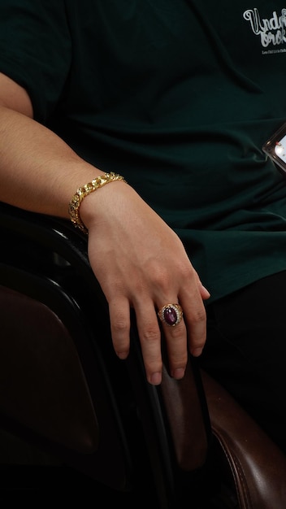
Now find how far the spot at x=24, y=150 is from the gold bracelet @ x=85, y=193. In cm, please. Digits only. 8.1
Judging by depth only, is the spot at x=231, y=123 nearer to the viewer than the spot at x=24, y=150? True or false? false
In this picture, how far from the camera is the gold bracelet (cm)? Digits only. 92.1
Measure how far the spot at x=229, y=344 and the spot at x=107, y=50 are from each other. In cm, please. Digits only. 34.3
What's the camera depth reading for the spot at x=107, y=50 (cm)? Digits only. 110.5
